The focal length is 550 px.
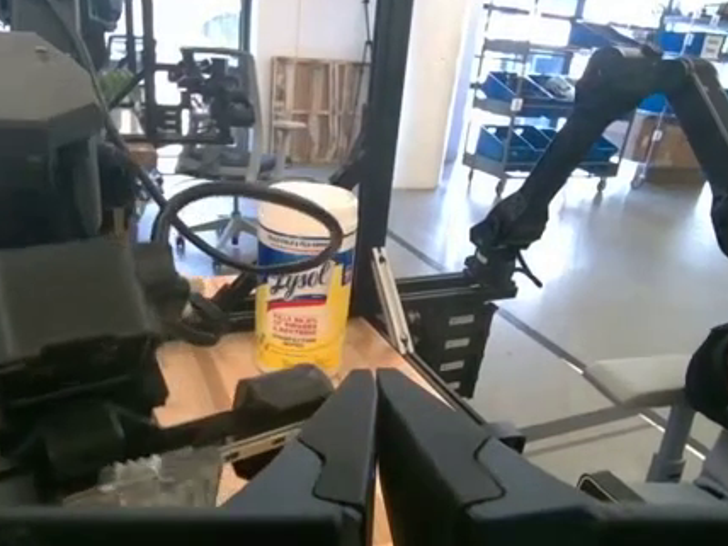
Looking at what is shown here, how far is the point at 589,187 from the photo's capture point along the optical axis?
5.464 metres

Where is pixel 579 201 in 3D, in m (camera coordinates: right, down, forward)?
(1.979, -0.658, 5.236)

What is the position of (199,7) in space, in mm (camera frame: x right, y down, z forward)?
(-1185, -1909, 3921)

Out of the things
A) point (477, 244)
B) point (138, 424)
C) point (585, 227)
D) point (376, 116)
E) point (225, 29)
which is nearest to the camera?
point (138, 424)

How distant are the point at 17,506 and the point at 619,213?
5.406 metres

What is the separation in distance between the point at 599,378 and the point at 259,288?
557 millimetres

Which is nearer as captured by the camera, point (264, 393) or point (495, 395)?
point (264, 393)

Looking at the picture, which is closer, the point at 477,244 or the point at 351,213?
the point at 351,213

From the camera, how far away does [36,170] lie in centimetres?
17.2

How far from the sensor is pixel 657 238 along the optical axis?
4.392 metres

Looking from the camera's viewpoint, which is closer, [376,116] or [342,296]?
[342,296]

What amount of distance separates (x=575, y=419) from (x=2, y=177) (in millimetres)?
2205

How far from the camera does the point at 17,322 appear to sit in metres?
0.143

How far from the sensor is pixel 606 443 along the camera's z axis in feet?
6.517

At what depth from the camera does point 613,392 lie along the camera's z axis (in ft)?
2.730

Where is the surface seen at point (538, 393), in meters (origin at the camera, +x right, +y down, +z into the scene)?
(0.694, 0.485, 2.239)

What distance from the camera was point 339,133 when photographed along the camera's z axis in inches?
207.52

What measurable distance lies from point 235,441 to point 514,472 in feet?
0.494

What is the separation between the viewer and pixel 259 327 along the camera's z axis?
24.54 inches

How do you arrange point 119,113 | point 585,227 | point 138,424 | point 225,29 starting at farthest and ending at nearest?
1. point 585,227
2. point 225,29
3. point 119,113
4. point 138,424

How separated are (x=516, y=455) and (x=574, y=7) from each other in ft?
19.323

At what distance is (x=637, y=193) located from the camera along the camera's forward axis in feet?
18.025

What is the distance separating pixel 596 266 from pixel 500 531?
393.3cm
